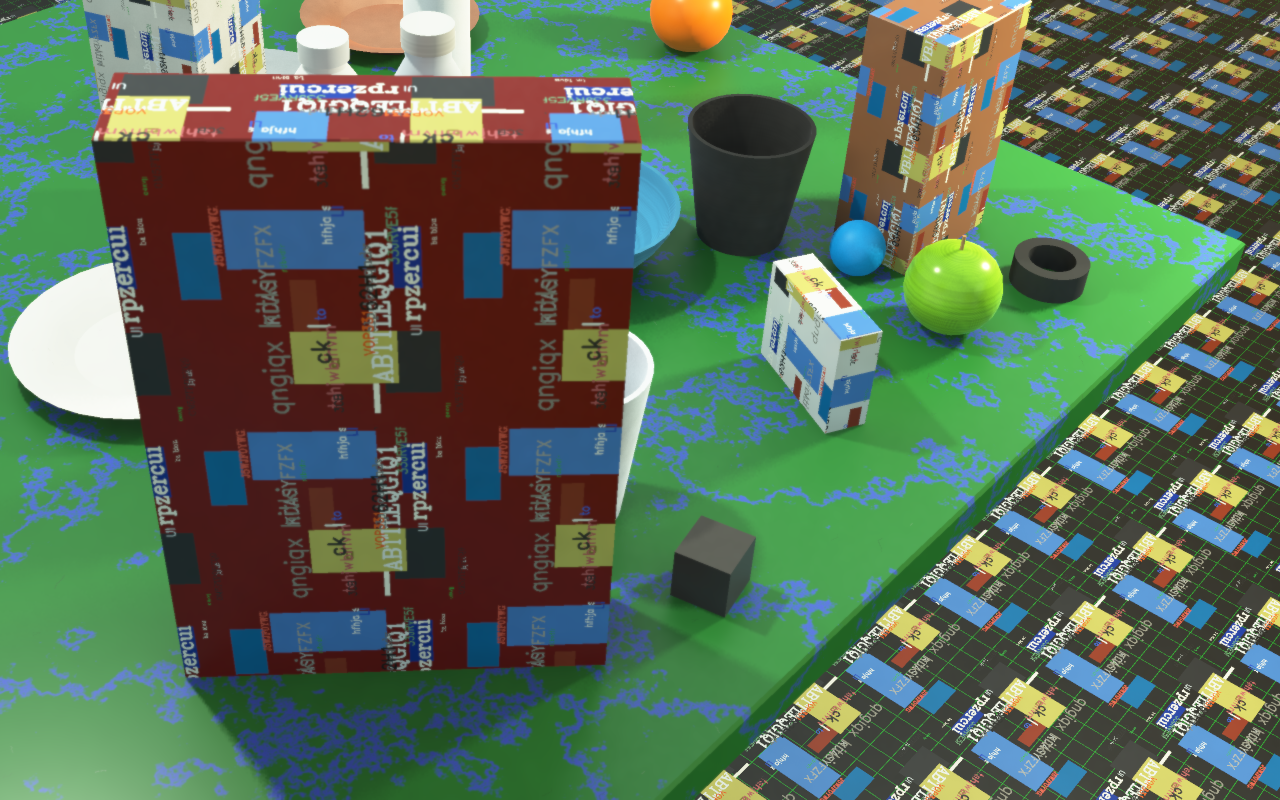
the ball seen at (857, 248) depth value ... 105.4cm
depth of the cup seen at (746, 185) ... 104.4cm
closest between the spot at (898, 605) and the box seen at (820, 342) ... the box seen at (820, 342)
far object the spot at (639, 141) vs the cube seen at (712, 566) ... the cube seen at (712, 566)
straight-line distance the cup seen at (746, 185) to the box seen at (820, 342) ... 16.0cm
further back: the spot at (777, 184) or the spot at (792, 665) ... the spot at (777, 184)
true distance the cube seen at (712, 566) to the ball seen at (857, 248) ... 32.0cm
